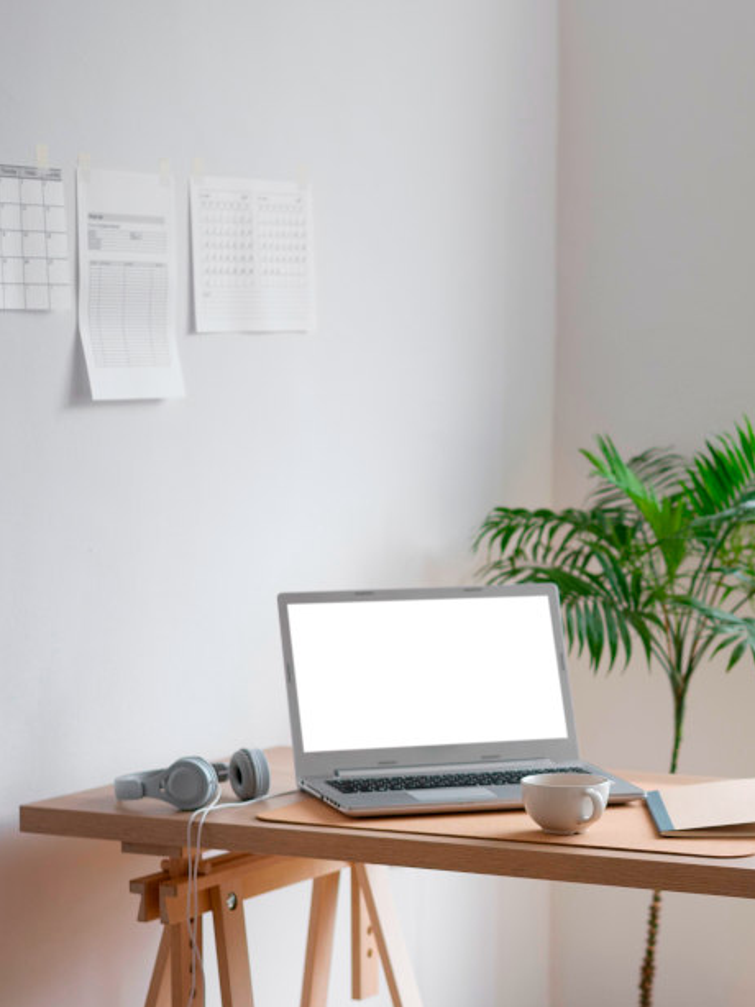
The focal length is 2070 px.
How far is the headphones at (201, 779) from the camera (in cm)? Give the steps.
Edge pixels: (115, 796), (269, 768)
Actual size ≈ 19.6 cm
Size in the image = sqrt((269 - 115)^2 + (796 - 768)^2) = 157 px
Distance from the camera = focal length * actual size / size in the image = 2070 * 19.6 / 157 = 258.4 cm
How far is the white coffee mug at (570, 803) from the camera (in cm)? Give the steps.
Edge pixels: (522, 799), (608, 799)
Actual size ≈ 10.2 cm
Size in the image = 608 - 522 = 86 px
Distance from the camera = focal length * actual size / size in the image = 2070 * 10.2 / 86 = 245.5 cm
